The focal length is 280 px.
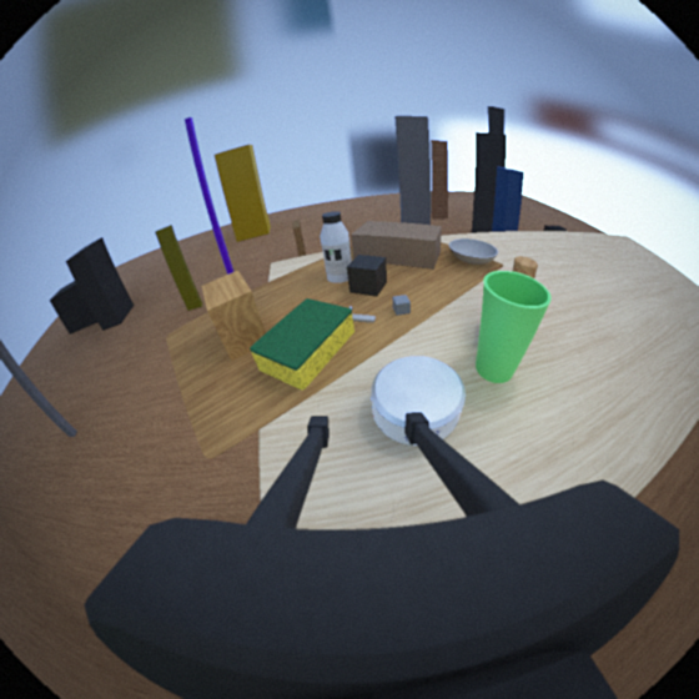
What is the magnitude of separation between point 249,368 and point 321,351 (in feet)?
0.327

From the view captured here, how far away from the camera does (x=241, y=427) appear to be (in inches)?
10.50

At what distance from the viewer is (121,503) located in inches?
33.24

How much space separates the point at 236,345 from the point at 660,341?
0.682m

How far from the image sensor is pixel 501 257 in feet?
1.637

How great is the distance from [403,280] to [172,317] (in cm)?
216.9

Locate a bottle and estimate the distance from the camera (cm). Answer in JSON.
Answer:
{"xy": [335, 247], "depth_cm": 42.4}

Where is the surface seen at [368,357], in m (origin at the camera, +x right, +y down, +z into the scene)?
(0.022, 0.009, 0.324)

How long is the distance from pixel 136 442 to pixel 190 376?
124.9 centimetres

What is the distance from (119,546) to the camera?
69.1 cm

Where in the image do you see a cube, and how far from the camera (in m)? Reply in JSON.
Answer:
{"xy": [367, 275], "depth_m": 0.401}

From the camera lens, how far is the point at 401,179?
1.599 metres

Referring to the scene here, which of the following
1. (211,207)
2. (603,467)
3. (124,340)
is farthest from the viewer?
(124,340)

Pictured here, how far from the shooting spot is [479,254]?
50.2 cm

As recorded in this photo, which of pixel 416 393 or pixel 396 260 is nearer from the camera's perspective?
pixel 416 393

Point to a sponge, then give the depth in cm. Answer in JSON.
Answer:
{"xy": [303, 342], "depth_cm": 29.9}

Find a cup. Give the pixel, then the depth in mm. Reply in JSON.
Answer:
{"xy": [508, 322], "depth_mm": 216}

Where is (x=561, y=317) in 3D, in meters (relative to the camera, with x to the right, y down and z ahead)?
(0.320, -0.048, 0.341)

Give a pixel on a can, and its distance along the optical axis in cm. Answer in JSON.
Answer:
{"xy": [417, 393], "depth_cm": 23.4}

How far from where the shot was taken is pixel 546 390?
0.255 meters

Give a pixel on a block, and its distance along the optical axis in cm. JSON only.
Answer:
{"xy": [401, 305], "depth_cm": 36.7}

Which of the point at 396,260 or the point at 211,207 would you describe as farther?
the point at 211,207

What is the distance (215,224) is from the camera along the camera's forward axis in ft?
5.776
